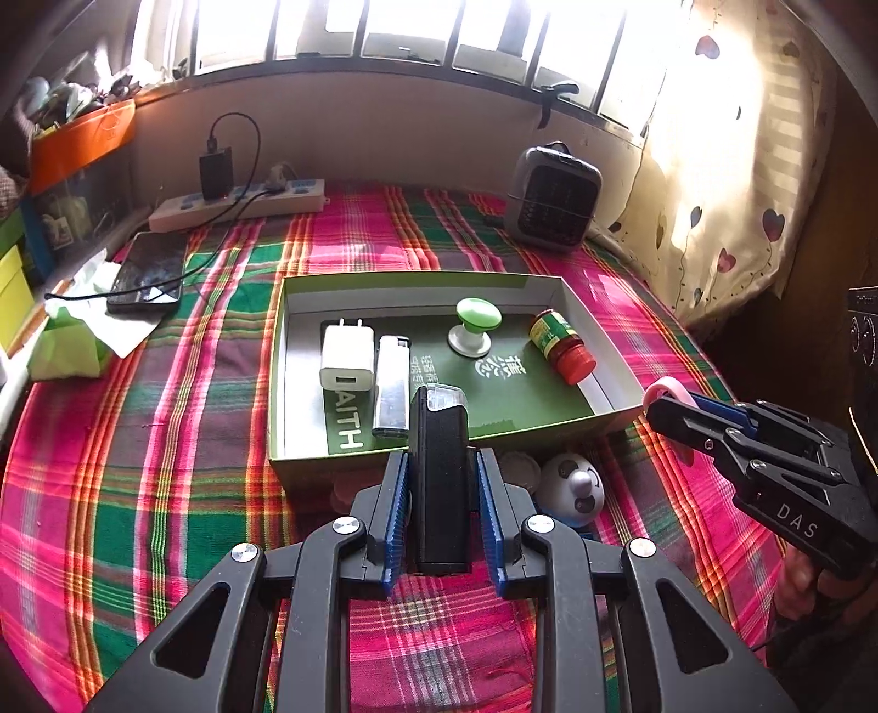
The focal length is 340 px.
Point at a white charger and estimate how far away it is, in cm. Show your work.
Position in the image: (349, 345)
Endpoints: (321, 354), (373, 356)
Size in pixels = √((373 − 321)² + (356 − 354)²) = 52 px
Physical size ≈ 3.2 cm
Depth = focal length × physical size ÷ size in pixels = 340 × 3.2 ÷ 52 = 20.9 cm
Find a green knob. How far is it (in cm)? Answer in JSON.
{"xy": [480, 315], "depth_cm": 23.5}
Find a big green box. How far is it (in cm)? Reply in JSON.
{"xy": [391, 298], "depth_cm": 26.2}
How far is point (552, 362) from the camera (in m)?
0.249
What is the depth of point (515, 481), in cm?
17.1
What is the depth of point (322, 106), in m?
0.372
